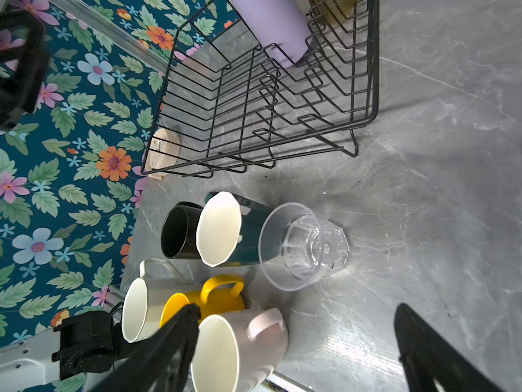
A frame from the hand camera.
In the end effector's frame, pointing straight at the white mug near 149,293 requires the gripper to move down.
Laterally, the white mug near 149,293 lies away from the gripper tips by 8.4 inches to the left.
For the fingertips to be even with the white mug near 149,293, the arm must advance 6.6 inches.
